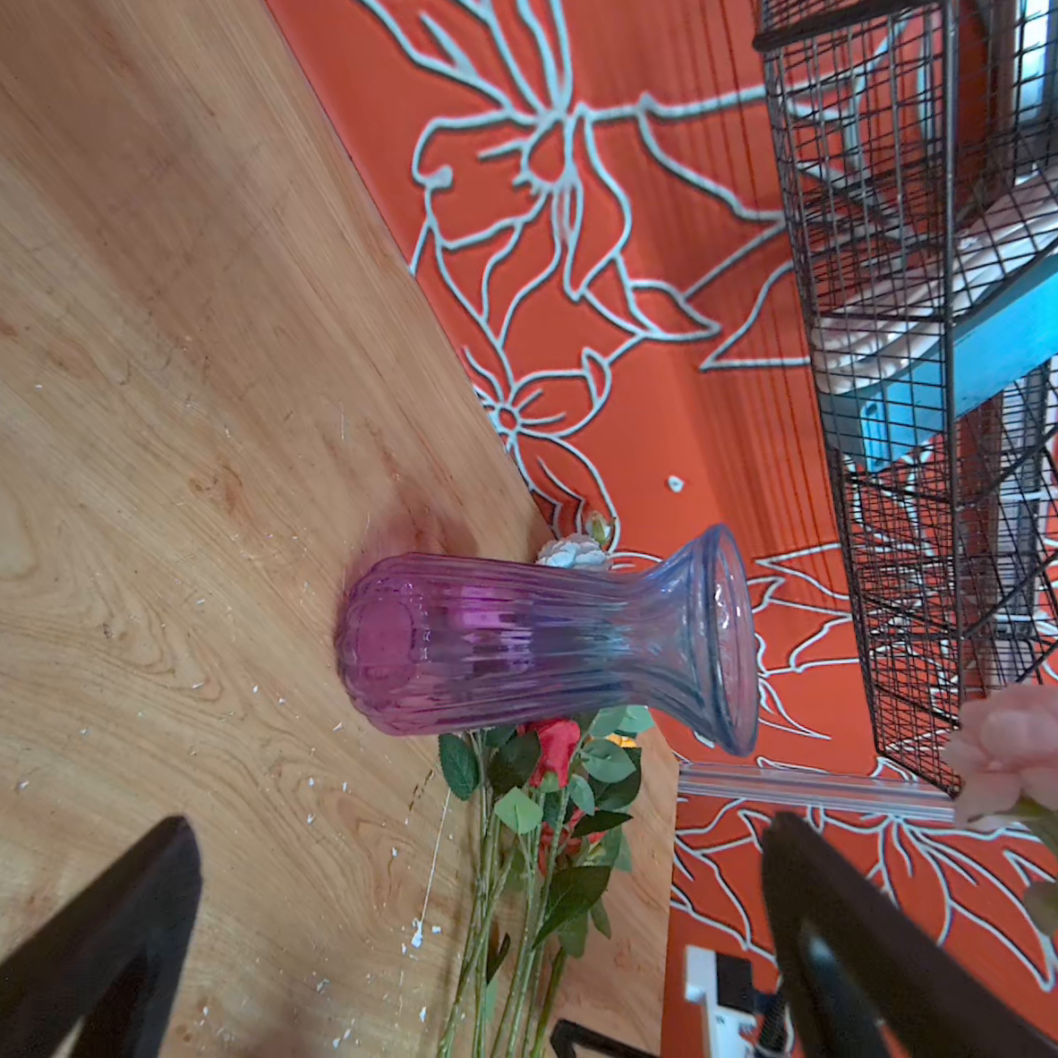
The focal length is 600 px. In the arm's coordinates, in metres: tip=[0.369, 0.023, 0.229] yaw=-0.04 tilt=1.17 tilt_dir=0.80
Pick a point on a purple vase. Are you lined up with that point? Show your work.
Purple vase: pixel (471, 642)
Where the gripper would land if it went straight down: (470, 849)
Offset right in the image ≈ 0.185 m
Offset up in the image ≈ 0.046 m
Image right, in the arm's axes = (cos(yaw), sin(yaw)) = (cos(-0.04), sin(-0.04)) = (0.999, -0.040)
Image up, in the arm's axes = (-sin(yaw), cos(yaw)) = (0.040, 0.999)
Move = offset right × image right + offset up × image up = 0.185 × (0.999, -0.040) + 0.046 × (0.040, 0.999) = (0.187, 0.039) m
New position = tip + move = (0.369, 0.023) + (0.187, 0.039) = (0.556, 0.062) m
Length of the move = √(0.187² + 0.039²) = 0.191 m
Lined up (within 0.02 m)? 0.191 ≥ 0.02, so no
